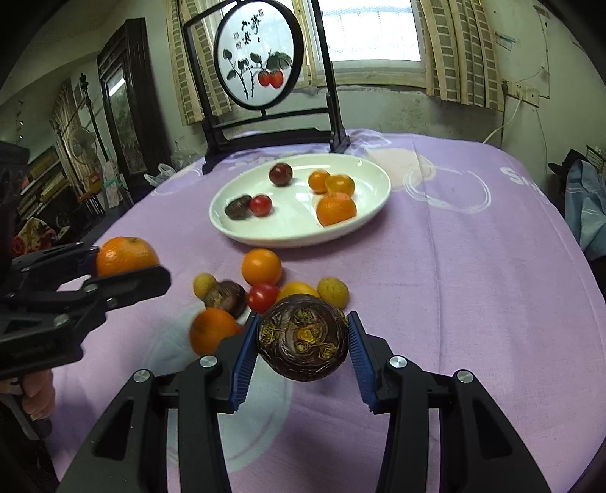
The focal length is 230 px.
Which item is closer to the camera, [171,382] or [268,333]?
[171,382]

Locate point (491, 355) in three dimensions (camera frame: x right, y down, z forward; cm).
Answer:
(14.9, 7.8, 12.9)

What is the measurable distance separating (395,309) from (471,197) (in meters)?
0.232

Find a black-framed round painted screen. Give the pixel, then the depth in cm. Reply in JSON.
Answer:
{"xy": [261, 72], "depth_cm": 38.6}

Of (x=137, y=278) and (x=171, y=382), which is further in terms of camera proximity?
(x=137, y=278)

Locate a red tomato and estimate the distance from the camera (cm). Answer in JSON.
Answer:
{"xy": [262, 297], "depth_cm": 19.1}

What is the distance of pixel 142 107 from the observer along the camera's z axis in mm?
1017

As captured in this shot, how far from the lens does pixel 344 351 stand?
10.1 centimetres

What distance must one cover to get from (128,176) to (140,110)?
0.629 m

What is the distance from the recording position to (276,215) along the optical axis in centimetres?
31.6

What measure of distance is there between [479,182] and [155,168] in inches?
68.84

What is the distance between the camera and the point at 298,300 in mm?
113

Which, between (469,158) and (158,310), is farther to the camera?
(469,158)

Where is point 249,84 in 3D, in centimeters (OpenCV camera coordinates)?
(-13.0, -41.0, 43.0)

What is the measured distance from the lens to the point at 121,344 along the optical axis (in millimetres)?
196

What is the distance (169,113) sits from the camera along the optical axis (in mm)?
1195

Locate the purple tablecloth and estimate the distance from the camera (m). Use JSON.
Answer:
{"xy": [455, 266], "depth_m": 0.202}

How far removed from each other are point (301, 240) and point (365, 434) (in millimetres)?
179

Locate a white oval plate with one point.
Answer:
[246,231]

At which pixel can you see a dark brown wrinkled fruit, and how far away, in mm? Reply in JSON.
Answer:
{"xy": [303, 338], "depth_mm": 98}

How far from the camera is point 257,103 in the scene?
456mm

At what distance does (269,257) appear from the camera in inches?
8.46
